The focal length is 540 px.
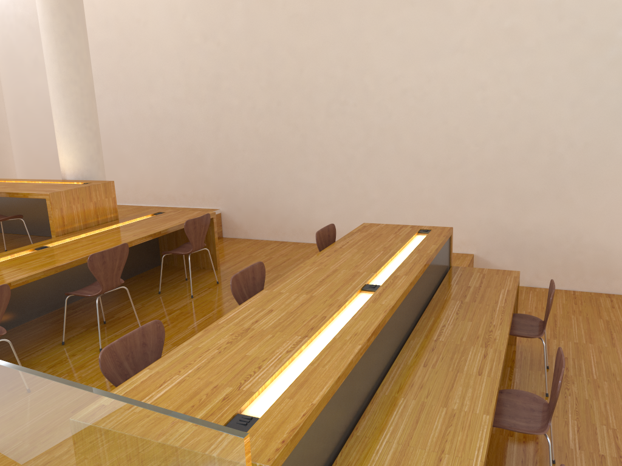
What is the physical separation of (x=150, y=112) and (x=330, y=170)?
261 cm

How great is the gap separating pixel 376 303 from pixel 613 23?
12.6ft

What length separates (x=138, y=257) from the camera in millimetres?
5516

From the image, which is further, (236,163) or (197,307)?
(236,163)

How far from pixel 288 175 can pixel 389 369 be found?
3.97 m

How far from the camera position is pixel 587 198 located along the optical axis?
520 cm

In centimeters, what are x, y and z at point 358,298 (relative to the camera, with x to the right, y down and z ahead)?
(26, 35, 291)

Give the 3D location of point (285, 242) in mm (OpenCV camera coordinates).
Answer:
(-309, 115, 6594)

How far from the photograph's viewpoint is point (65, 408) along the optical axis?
5.73 ft

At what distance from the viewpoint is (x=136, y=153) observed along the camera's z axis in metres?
7.27

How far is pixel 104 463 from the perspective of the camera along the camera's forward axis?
171cm

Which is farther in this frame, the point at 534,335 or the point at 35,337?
the point at 35,337

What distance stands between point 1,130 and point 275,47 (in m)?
4.66

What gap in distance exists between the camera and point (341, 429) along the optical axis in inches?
84.1

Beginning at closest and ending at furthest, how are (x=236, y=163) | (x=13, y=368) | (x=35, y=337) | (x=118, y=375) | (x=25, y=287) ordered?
(x=13, y=368) < (x=118, y=375) < (x=35, y=337) < (x=25, y=287) < (x=236, y=163)

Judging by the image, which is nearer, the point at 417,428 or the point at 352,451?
the point at 352,451

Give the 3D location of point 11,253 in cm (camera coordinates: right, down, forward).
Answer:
(-228, 16, 410)

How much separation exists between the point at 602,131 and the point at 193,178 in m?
4.68

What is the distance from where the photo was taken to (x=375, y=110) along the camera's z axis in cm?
584

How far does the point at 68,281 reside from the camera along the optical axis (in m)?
4.72

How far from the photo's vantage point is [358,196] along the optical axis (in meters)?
6.14

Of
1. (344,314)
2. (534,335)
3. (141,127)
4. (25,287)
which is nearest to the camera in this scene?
(344,314)

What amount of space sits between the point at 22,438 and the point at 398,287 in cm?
190
